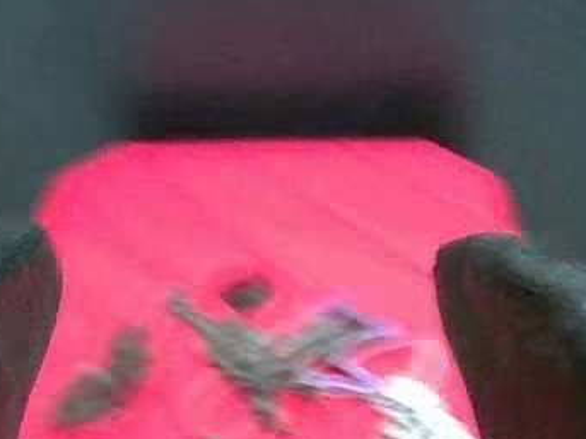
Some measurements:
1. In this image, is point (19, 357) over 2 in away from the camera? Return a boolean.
true
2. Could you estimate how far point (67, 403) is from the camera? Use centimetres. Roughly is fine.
27 cm or so.
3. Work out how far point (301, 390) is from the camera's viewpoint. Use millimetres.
269 mm, roughly.
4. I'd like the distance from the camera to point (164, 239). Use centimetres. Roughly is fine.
Close to 35 cm.
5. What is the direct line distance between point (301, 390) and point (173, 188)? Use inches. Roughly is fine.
Somewhere around 6 in.
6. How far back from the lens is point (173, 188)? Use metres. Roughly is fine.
The camera is 0.39 m from point (173, 188).
